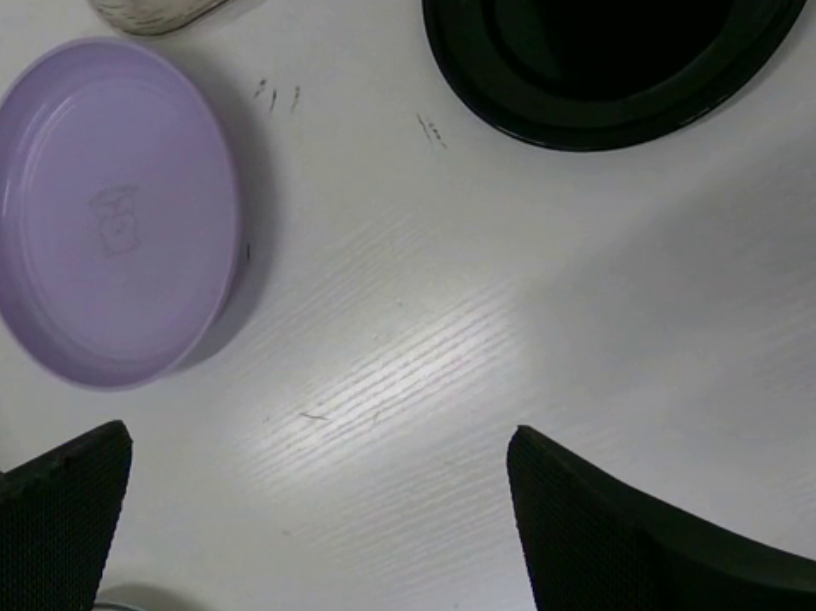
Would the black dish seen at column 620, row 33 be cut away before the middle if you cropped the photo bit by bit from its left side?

no

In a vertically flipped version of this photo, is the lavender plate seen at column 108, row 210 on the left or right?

left

